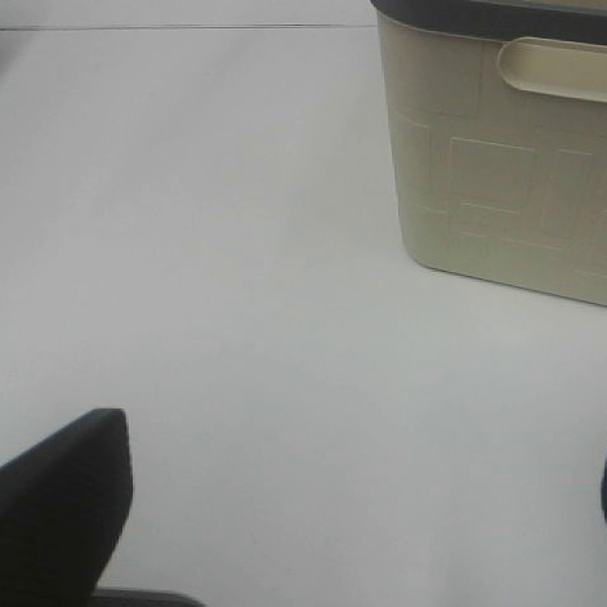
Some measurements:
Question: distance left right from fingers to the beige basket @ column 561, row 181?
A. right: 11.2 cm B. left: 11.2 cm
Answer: A

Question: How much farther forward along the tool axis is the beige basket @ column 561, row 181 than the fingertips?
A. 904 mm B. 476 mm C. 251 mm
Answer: C

